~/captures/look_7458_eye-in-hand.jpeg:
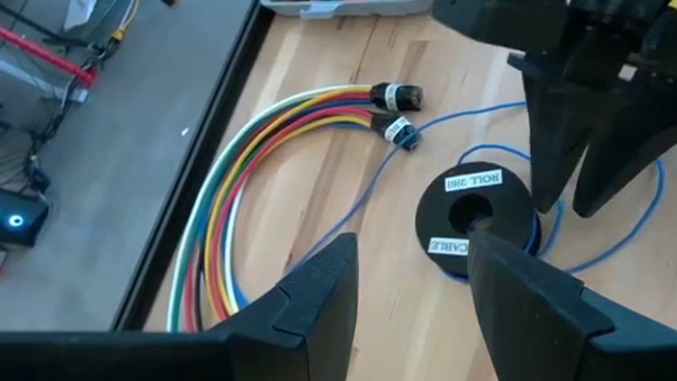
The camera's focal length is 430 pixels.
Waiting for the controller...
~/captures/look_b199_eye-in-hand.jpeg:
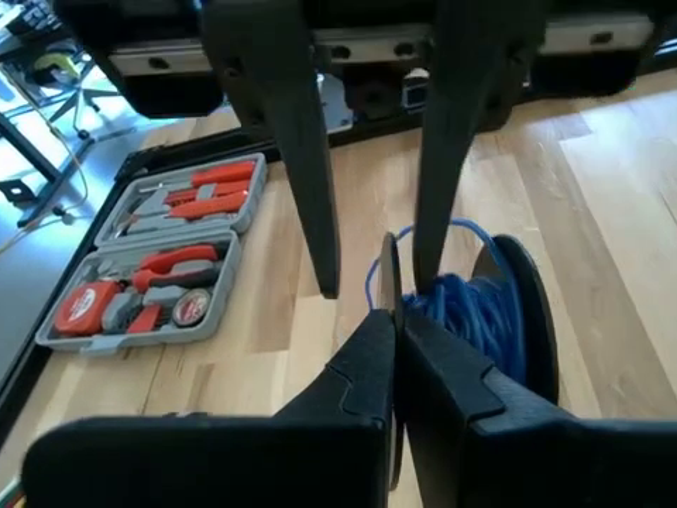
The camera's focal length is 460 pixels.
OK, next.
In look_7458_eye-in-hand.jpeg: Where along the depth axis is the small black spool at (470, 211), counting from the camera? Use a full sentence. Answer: The distance between the lens and the small black spool at (470, 211) is 0.26 m.
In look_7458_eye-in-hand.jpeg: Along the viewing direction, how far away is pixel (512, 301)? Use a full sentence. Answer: The distance between the camera and pixel (512, 301) comes out to 0.08 m.
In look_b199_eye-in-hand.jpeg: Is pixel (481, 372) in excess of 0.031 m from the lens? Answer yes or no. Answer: yes
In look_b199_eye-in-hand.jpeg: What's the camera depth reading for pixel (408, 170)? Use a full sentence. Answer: The range from the camera to pixel (408, 170) is 0.49 m.
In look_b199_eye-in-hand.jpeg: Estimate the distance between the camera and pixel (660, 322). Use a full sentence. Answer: The camera is separated from pixel (660, 322) by 0.30 m.
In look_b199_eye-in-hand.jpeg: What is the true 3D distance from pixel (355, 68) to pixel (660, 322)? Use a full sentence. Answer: Between pixel (355, 68) and pixel (660, 322), the distance is 0.28 m.
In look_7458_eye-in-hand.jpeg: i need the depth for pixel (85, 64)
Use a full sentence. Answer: The z-distance from the camera to pixel (85, 64) is 2.70 m.
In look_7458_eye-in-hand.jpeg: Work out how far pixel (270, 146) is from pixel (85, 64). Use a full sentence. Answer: The straight-line distance between pixel (270, 146) and pixel (85, 64) is 2.85 m.
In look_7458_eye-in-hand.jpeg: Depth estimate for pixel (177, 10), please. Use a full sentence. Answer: The depth of pixel (177, 10) is 2.42 m.
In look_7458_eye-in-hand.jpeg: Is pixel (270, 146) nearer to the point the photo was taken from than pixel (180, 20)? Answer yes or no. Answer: yes
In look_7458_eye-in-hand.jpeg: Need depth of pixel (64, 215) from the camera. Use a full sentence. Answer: The range from the camera to pixel (64, 215) is 2.29 m.
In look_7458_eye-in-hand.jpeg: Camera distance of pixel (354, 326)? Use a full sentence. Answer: The distance between the camera and pixel (354, 326) comes out to 0.10 m.
